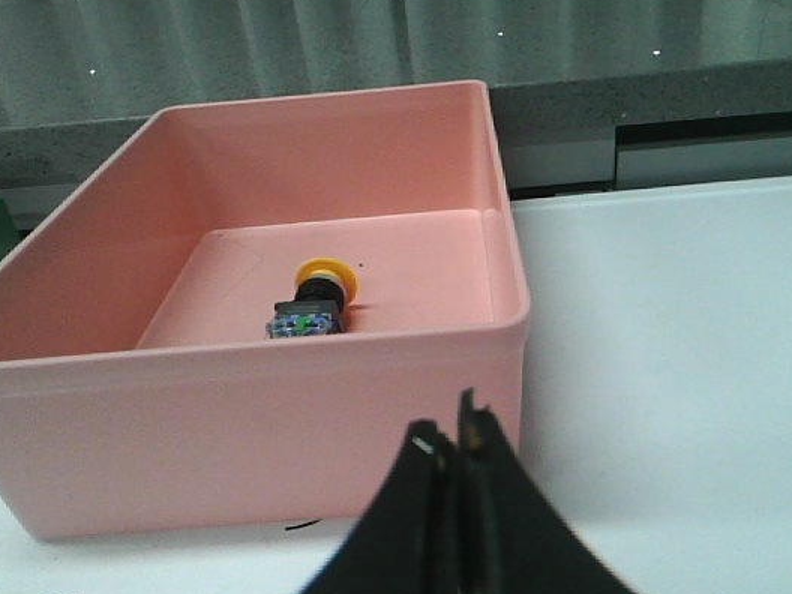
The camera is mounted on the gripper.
Q1. If I nudge the button near (314, 303) horizontally to decrease its separation from the gripper, does it move left or right?
A1. right

Q2. Laying a cloth over one half of the frame, left or right, which half leaves the part of the pink bin near (252, 426) covered?
A2. left

